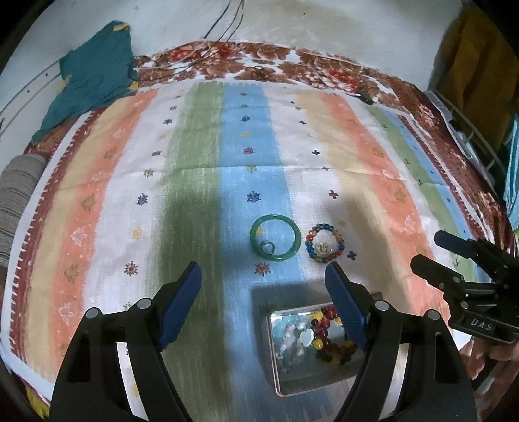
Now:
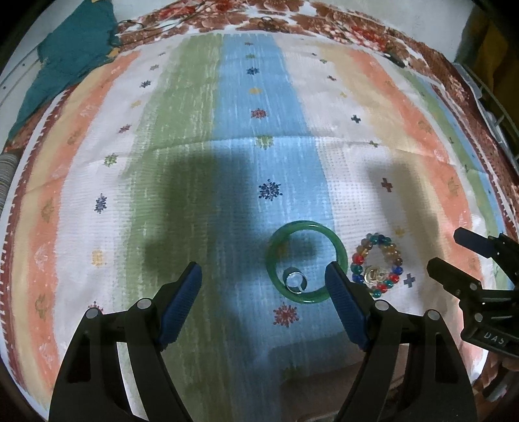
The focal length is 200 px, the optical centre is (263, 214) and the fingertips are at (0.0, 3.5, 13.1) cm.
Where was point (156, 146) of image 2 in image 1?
[181, 167]
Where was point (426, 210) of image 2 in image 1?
[368, 211]
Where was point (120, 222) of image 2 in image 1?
[157, 211]
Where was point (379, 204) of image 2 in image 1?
[326, 206]
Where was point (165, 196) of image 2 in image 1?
[189, 197]
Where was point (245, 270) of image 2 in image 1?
[237, 241]
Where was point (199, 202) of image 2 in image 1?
[211, 202]
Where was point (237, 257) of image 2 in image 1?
[232, 233]
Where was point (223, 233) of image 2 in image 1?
[225, 220]
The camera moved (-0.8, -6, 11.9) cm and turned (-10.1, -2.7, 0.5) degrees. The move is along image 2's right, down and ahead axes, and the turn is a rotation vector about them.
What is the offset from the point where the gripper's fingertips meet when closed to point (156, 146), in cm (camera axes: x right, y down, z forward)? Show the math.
Match in image 1: (181, 167)
Lens distortion: too large to triangulate
Depth ≈ 19.9 cm
Right of the camera ≈ -12.4 cm
Down from the camera ≈ -7.9 cm
From the fingertips = (right, down, depth) - fingertips = (-12.4, -7.9, 19.9) - (0.0, 3.5, 13.1) = (-12.4, -11.4, 6.8) cm
Between the fingers? no
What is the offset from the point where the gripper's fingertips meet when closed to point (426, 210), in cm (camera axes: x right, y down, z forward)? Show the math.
Match in image 1: (368, 211)
Lens distortion: too large to triangulate
Depth ≈ 20.2 cm
Right of the camera ≈ 22.0 cm
Down from the camera ≈ -0.5 cm
From the fingertips = (right, down, depth) - fingertips = (22.0, -0.5, 20.2) - (0.0, 3.5, 13.1) = (22.0, -4.0, 7.1) cm
Between the fingers? no
